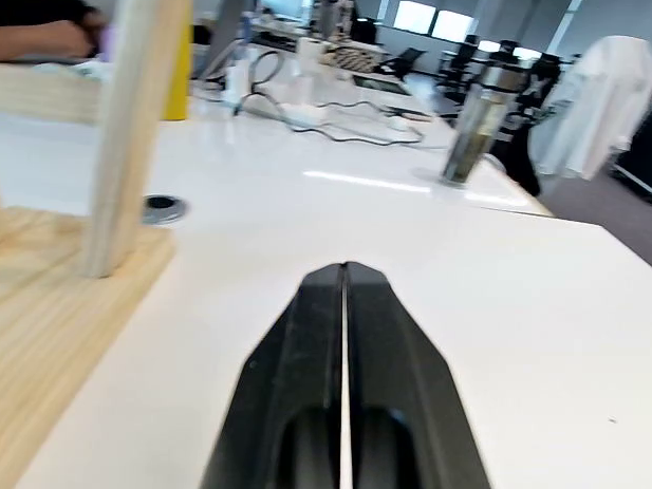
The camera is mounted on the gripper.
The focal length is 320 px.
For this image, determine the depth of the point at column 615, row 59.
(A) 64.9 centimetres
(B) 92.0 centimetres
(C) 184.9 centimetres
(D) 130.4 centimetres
D
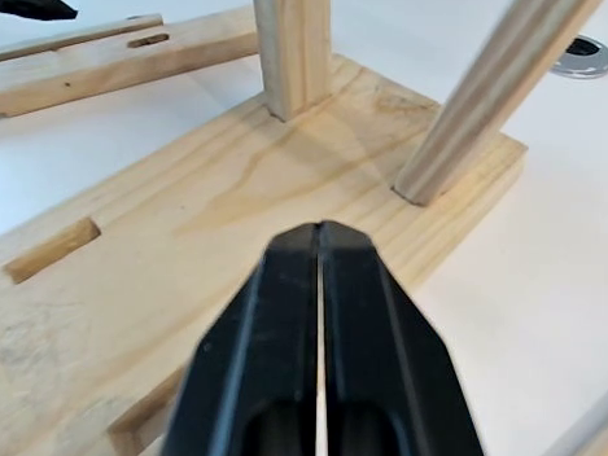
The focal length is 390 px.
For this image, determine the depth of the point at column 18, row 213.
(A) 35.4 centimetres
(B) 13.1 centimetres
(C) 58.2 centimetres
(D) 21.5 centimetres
D
